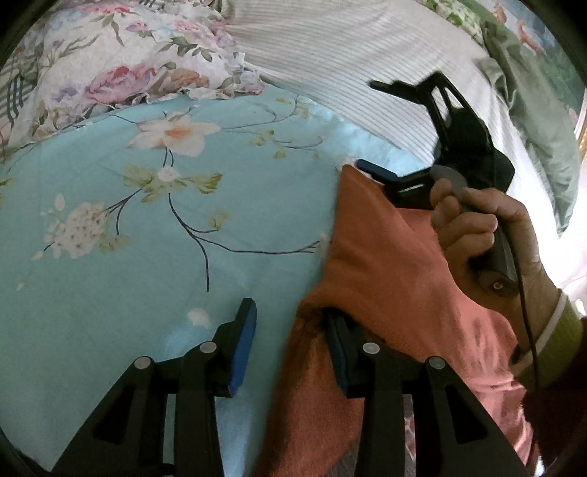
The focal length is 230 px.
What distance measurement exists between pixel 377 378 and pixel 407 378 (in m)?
0.016

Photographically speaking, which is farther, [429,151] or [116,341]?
[429,151]

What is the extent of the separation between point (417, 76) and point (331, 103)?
186 millimetres

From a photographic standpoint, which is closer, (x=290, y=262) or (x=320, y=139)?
(x=290, y=262)

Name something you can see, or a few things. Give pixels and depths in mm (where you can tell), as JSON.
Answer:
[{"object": "rose-print pillow", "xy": [128, 62]}, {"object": "light-blue flowered bedsheet", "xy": [146, 228], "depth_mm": 125}, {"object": "green garment", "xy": [531, 117]}, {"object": "orange fleece garment", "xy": [385, 278]}, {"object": "white ribbed cover", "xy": [349, 55], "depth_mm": 300}]

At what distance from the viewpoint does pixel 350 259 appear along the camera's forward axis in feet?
0.501

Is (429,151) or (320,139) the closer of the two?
(320,139)

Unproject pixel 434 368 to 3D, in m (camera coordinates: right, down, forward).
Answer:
(0.053, 0.045, 0.061)

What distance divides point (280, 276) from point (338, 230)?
64 millimetres

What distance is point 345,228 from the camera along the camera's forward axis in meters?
0.175

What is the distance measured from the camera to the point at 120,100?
0.189 meters

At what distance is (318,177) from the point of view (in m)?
0.221

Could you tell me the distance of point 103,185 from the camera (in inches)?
4.95

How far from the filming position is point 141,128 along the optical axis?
0.175 meters

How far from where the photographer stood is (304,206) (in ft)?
0.600

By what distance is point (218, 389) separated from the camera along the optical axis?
6.5 centimetres

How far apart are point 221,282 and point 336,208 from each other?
4.75 inches

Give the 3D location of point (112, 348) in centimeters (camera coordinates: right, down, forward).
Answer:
(-8.7, 5.0, 7.8)
